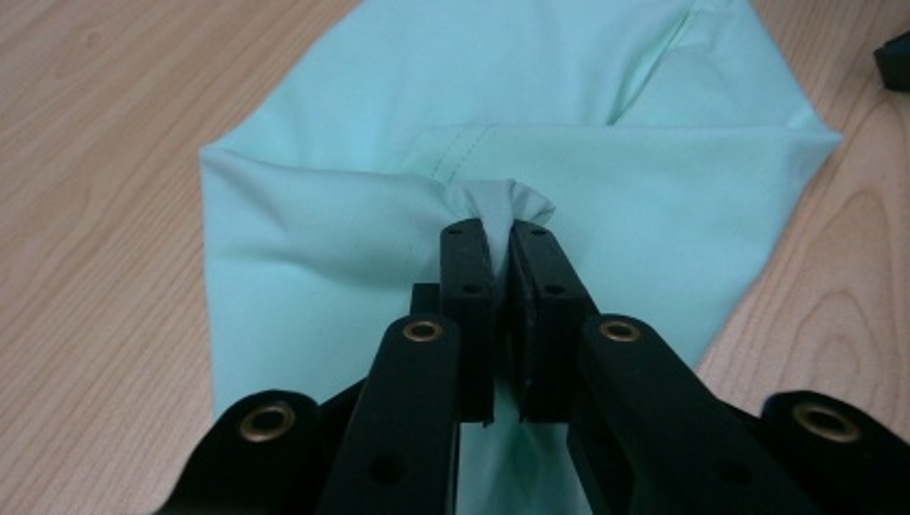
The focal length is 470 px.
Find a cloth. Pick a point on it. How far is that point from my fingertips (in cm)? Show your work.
Where the fingertips would meet: at (496, 266), depth ≈ 11.2 cm
Cloth: at (604, 119), depth ≈ 15.7 cm
Forward = object depth − fingertip depth = 15.7 − 11.2 = 4.5 cm
Right of the fingertips ≈ 4.0 cm
Down from the fingertips ≈ -4.9 cm
Straight-line distance = √(forward² + right² + down²) = √(4.5² + 4.0² + (-4.9)²) = 7.8 cm
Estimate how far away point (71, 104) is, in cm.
19.0
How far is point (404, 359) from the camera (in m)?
0.069
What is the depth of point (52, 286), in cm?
15.4
